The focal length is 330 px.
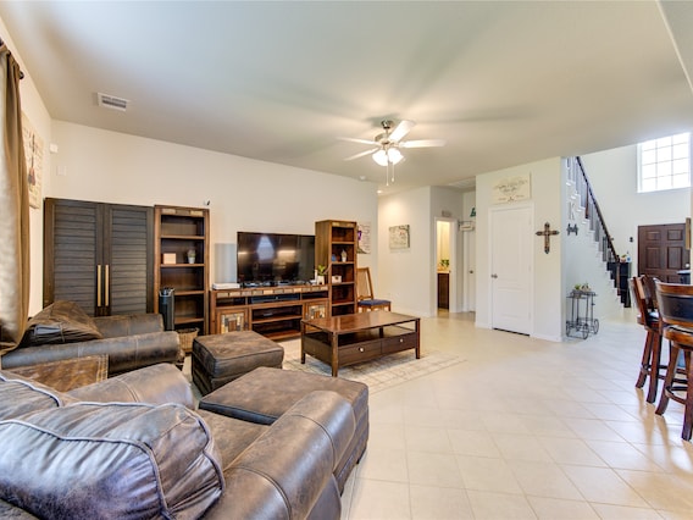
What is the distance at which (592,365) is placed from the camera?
3.67 meters

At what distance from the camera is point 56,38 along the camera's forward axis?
2.21m

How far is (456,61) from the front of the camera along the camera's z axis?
2433 millimetres

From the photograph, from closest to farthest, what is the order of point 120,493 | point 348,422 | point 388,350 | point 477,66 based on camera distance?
point 120,493
point 348,422
point 477,66
point 388,350

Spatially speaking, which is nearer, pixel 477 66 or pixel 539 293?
pixel 477 66

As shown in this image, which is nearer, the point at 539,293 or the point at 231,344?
the point at 231,344

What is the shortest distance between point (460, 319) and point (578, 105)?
415cm

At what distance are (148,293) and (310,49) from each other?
9.91 feet

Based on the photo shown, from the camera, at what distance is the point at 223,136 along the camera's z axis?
155 inches

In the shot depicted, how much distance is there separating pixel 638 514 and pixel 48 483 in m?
2.29

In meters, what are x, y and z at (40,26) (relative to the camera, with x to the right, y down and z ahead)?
(-1.98, -1.51, 2.10)

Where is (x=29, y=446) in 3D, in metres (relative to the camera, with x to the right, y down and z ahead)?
(-0.61, 0.36, 0.62)

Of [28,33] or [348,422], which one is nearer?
[348,422]

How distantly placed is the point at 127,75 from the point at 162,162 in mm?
1648

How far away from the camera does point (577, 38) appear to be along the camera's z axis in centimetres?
219

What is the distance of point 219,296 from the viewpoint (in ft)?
13.5

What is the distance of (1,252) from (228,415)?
63.1 inches

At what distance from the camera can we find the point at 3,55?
1.92 meters

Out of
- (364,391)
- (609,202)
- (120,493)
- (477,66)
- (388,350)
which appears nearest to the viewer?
(120,493)

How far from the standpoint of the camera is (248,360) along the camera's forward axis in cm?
258

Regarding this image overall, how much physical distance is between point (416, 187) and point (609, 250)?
170 inches

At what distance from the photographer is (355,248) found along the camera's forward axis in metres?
5.39

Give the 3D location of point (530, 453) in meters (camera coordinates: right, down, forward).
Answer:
(1.13, 1.19, 2.05)
